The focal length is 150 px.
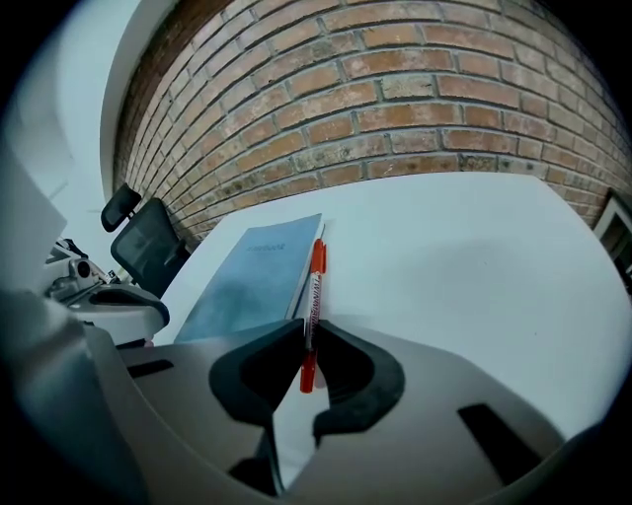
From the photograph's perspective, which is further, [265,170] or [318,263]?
[265,170]

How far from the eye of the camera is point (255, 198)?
1.636 feet

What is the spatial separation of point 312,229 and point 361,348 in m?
0.139

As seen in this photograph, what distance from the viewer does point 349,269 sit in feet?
0.468

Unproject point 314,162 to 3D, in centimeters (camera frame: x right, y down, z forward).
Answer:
(0.6, -22.4, 36.0)

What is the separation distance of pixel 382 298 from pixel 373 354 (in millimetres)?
60

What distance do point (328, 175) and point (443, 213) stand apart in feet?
0.995

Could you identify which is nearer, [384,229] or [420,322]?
[420,322]

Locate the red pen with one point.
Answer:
(314, 286)

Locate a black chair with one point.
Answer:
(142, 242)

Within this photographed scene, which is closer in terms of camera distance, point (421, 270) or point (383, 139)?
point (421, 270)

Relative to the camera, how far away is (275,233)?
0.213 meters

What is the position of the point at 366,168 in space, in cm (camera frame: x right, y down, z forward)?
(13.7, -20.0, 33.7)

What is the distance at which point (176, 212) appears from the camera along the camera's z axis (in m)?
0.704

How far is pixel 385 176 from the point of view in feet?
1.106

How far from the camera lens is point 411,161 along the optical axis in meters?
0.291

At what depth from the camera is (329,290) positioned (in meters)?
0.134

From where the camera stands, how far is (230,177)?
452mm

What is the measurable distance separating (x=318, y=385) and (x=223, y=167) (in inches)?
23.31
